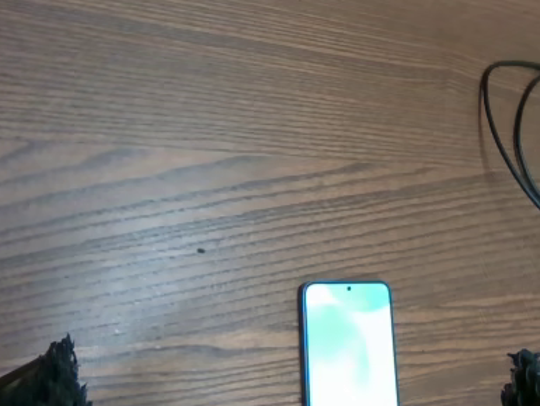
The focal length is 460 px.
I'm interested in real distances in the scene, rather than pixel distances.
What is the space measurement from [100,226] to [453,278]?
0.925 feet

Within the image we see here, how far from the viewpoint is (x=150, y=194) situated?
0.956ft

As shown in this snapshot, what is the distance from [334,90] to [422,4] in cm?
15.8

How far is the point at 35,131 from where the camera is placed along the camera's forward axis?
0.273 metres

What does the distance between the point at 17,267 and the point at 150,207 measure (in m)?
0.079

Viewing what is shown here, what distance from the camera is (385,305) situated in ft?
1.092

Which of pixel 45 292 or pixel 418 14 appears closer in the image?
pixel 45 292

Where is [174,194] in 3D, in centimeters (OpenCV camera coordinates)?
(-6.1, -0.5, 29.8)

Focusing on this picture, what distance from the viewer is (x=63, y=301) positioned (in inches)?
10.16

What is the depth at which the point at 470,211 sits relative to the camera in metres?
0.406

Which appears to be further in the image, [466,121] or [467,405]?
[466,121]

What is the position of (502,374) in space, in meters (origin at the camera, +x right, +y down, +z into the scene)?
(0.203, 0.149, 0.378)

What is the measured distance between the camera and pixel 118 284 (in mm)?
272

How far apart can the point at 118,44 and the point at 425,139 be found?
261 mm

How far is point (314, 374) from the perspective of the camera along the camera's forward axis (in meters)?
0.301

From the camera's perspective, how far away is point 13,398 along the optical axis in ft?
0.252

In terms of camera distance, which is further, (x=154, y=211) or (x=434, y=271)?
(x=434, y=271)

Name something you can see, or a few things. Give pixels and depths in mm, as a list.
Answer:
- phone [348, 372]: 310 mm
